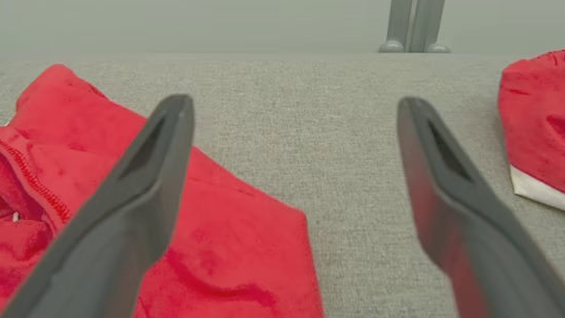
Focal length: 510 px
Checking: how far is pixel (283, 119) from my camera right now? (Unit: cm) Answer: 35.0 cm
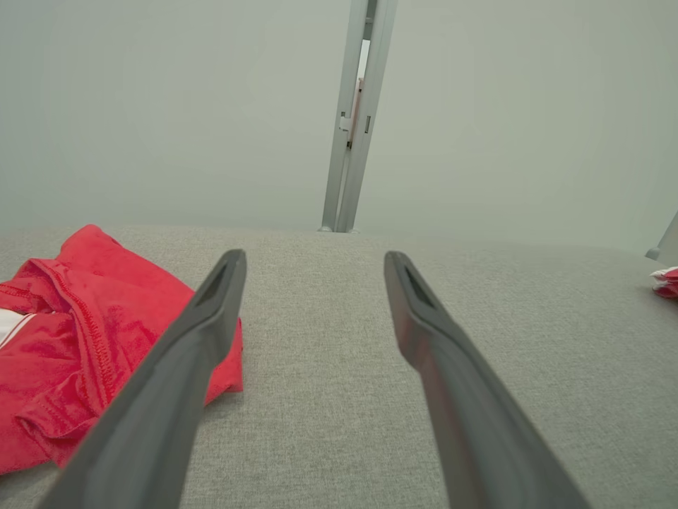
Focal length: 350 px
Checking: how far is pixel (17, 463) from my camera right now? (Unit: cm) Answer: 15.6 cm
